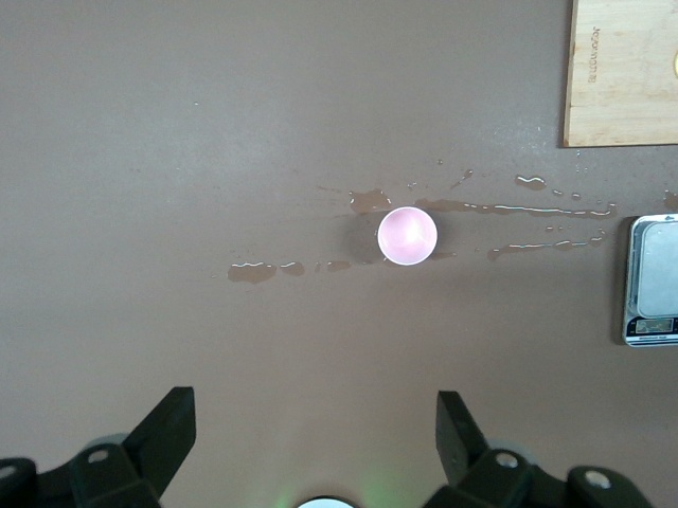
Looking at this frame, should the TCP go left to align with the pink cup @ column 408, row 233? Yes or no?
no

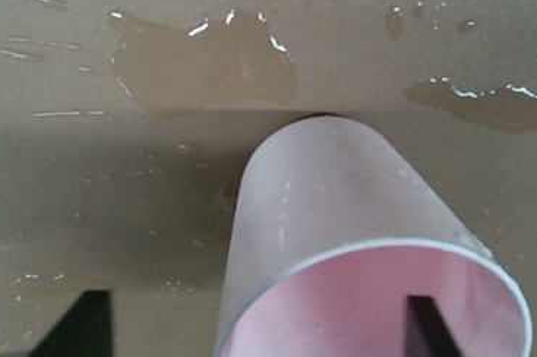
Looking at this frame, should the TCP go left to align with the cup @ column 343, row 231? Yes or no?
no

